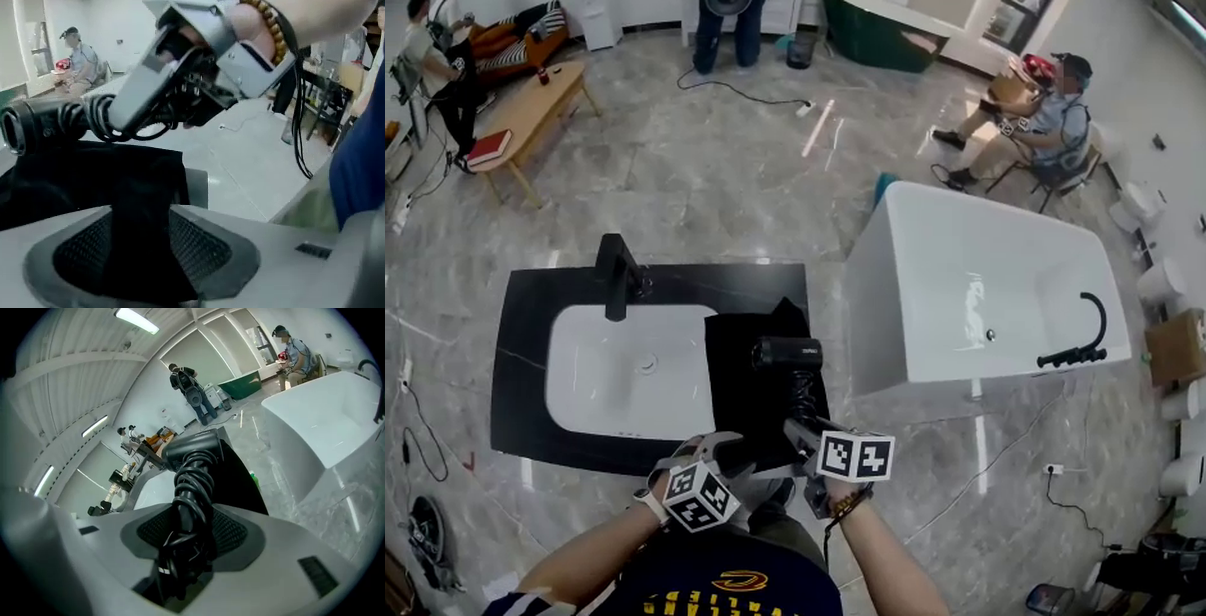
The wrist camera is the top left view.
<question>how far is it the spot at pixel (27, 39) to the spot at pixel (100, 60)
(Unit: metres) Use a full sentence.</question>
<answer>distance from the spot at pixel (27, 39) to the spot at pixel (100, 60) is roughly 2.43 meters</answer>
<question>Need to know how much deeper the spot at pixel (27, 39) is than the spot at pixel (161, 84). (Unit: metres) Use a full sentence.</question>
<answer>The offset in depth of the spot at pixel (27, 39) relative to the spot at pixel (161, 84) is 1.32 meters.</answer>
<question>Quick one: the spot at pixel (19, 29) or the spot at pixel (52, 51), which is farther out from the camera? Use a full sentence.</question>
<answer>Checking the spot at pixel (52, 51) against the spot at pixel (19, 29), the farther from the camera turns out to be the spot at pixel (52, 51).</answer>
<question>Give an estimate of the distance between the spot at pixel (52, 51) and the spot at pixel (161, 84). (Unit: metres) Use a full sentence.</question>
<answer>The 3D distance between the spot at pixel (52, 51) and the spot at pixel (161, 84) comes to 4.90 meters.</answer>
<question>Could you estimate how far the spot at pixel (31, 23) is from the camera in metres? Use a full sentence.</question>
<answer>From the lens, the spot at pixel (31, 23) is about 1.36 meters away.</answer>
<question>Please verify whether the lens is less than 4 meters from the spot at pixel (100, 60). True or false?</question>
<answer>True.</answer>
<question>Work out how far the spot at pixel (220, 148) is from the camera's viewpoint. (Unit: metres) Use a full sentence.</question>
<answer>From the lens, the spot at pixel (220, 148) is about 1.79 meters away.</answer>
